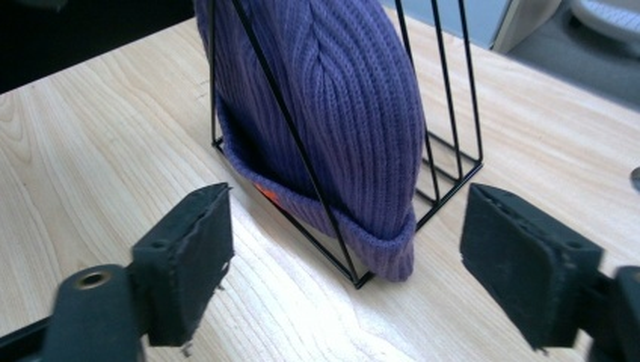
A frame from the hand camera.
### Which is at a greater distance from the camera, the surface at <261, 249> or the surface at <36, 100>?
the surface at <36, 100>

### Measure the straight-line distance from the surface at <432, 165> to the surface at <261, 249>.
14.4 cm

### At what distance from the camera does the surface at <340, 276> appear?
23.4 cm

### Camera-to-surface at <209, 312> range?
22.2 cm

### Give me the range from the camera to the surface at <432, 165>.
24.8 cm

### How far away from the viewer does the surface at <590, 222> sit?
25.4 cm

